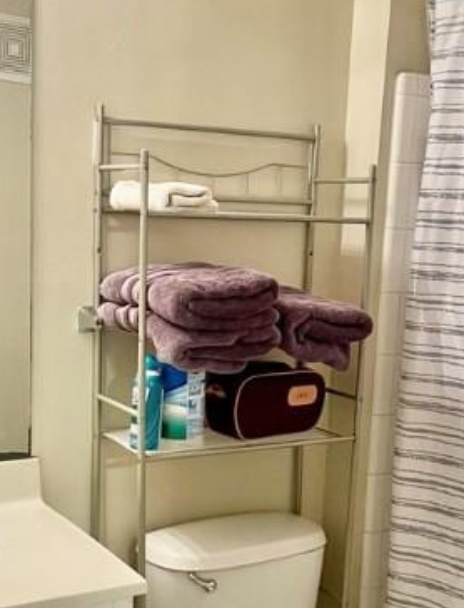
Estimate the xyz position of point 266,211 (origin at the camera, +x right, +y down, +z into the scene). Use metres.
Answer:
(0.08, -0.21, 2.30)

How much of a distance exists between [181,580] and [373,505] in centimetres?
54

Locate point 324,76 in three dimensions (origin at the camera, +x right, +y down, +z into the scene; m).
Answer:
(0.21, -0.53, 2.34)

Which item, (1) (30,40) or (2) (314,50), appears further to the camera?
(2) (314,50)

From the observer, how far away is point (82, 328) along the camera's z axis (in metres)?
2.08

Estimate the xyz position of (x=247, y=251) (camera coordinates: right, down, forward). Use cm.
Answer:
(4, -12, 228)

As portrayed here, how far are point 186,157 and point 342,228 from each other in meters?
0.44

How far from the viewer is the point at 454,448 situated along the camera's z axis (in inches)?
85.1

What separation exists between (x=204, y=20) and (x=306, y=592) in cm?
128

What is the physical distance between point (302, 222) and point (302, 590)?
0.84 metres

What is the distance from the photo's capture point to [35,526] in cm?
190

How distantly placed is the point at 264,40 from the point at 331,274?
22.0 inches

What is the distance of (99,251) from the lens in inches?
82.2

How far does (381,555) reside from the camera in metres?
2.36

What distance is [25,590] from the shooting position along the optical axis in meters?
1.57

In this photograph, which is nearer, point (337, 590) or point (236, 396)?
point (236, 396)

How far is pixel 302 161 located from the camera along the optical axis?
234 centimetres

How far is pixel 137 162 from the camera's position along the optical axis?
6.94ft

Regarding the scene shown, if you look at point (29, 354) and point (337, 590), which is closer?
point (29, 354)

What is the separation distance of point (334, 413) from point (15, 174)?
95 centimetres

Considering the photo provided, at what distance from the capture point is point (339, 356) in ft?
6.73
